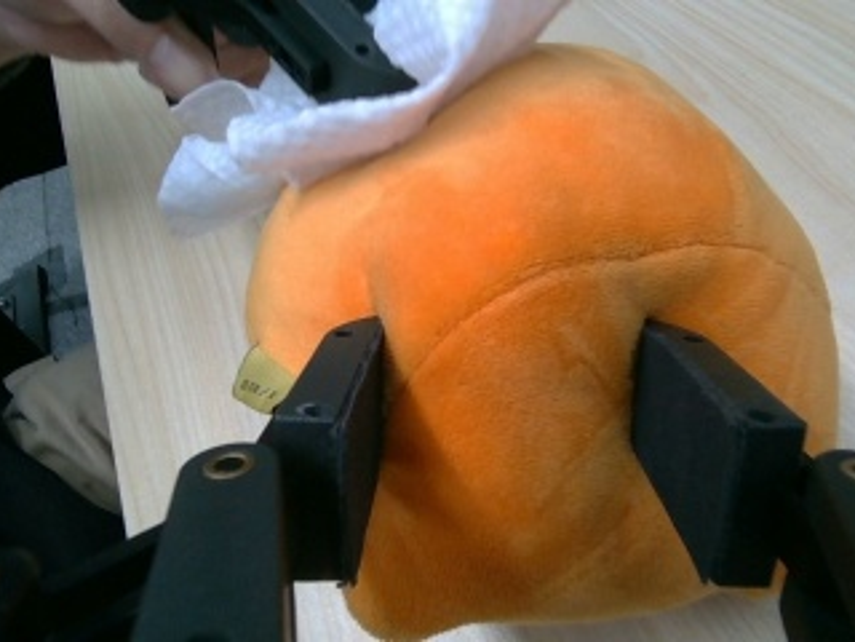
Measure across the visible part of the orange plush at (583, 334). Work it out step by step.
Physical span: about 7.7 cm
Endpoints: (387, 407), (811, 251)
Span in the image = sqrt((811 - 387)^2 + (407 - 251)^2) = 452 px
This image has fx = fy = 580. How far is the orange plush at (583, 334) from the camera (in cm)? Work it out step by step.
Distance from the camera = focal length * physical span / span in the image = 580 * 7.7 / 452 = 9.9 cm
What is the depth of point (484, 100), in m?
0.117
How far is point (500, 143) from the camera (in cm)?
10.8
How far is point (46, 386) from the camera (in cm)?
34.6
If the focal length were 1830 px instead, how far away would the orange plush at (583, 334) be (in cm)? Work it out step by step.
Distance from the camera = focal length * physical span / span in the image = 1830 * 7.7 / 452 = 31.2 cm
